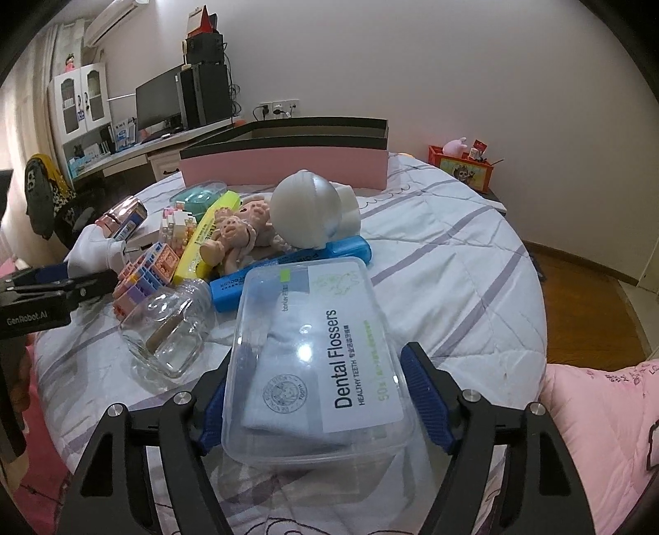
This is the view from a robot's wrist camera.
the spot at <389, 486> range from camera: 6.7 centimeters
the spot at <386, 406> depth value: 6.7 centimeters
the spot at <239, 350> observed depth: 8.5 centimeters
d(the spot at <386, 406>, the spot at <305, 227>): 9.9 centimeters
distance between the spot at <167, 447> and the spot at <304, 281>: 8.2 centimeters
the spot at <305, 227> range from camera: 13.5 centimeters
